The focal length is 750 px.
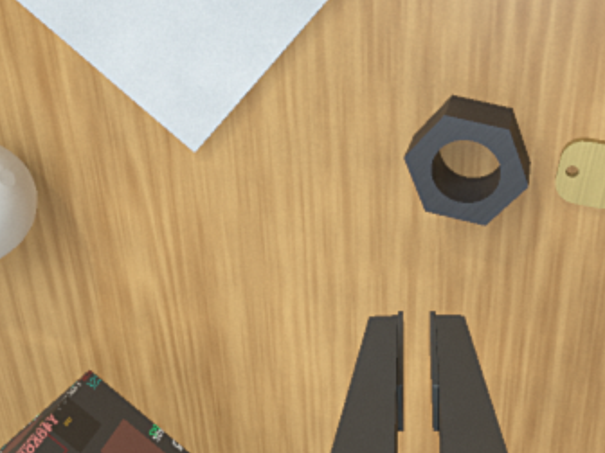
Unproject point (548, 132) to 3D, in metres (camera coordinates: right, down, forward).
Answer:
(0.073, -0.028, 0.214)

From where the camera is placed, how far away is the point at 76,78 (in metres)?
0.26

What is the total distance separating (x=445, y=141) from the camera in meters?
0.21

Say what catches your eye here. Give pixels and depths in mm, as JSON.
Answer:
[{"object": "nut", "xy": [467, 189], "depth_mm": 223}]

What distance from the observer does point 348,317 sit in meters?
0.27

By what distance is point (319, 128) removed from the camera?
0.779 ft

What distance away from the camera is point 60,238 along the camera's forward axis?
0.29 m

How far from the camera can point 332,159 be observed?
0.24 m

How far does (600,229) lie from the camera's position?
0.23 metres

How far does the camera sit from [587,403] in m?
0.26

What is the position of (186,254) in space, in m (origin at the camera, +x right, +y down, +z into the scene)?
(-0.041, 0.009, 0.280)
